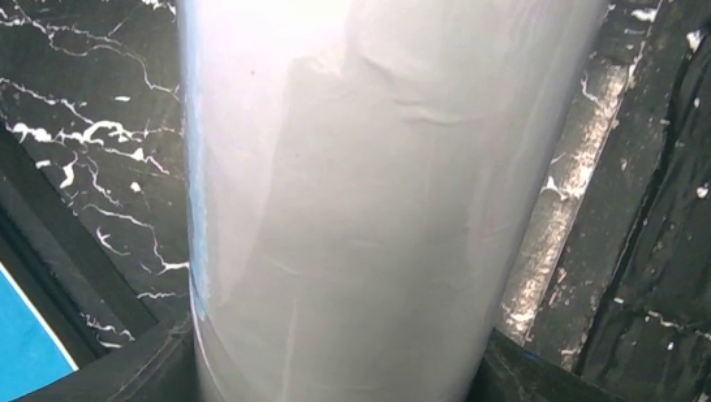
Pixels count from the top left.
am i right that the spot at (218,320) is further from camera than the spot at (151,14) no
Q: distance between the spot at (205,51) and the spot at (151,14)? 33.9 centimeters
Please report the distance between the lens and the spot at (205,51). 7.2 centimeters
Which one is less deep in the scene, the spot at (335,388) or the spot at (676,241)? the spot at (335,388)
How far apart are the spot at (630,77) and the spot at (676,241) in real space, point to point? 10.0 centimeters
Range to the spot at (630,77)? 34.2 centimeters
